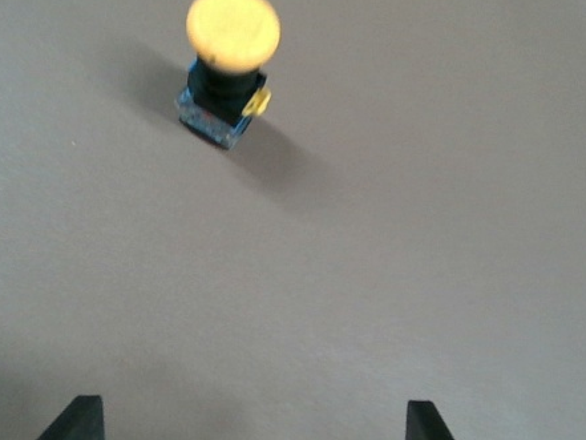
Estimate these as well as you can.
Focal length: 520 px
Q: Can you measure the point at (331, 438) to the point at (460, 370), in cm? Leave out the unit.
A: 7.8
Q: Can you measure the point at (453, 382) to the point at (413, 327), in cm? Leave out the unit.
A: 3.4
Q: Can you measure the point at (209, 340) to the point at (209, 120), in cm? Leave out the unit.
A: 10.6
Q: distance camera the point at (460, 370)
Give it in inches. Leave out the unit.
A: 10.5
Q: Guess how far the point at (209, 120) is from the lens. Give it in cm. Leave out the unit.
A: 24.9
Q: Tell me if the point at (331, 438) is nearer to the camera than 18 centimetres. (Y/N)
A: N
